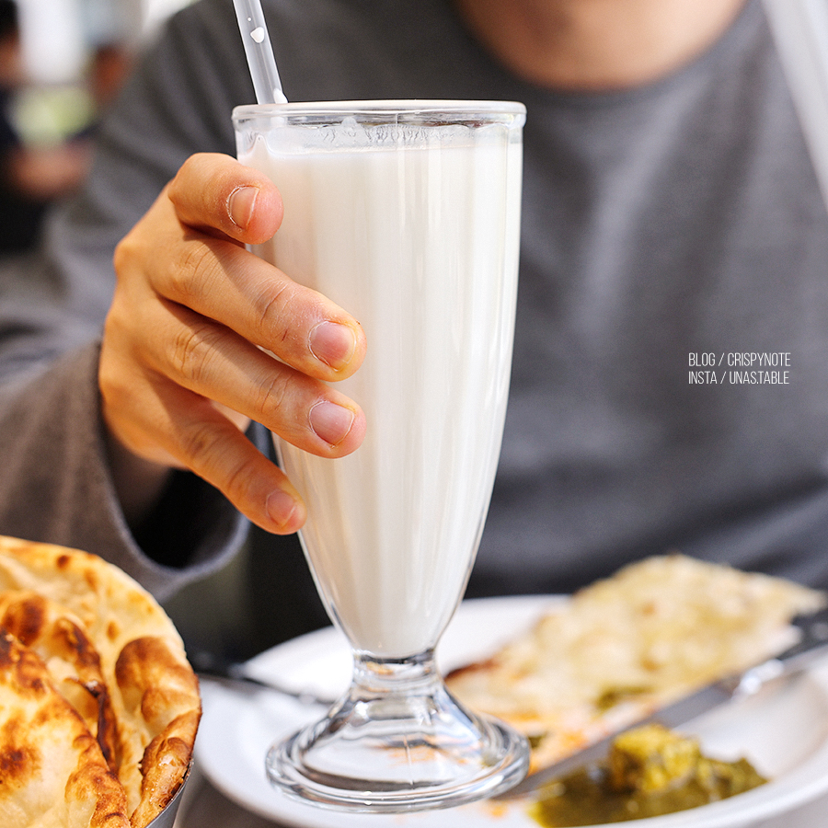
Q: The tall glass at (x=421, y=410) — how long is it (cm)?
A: 18.5 cm
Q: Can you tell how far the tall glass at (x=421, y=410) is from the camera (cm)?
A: 37.9 cm
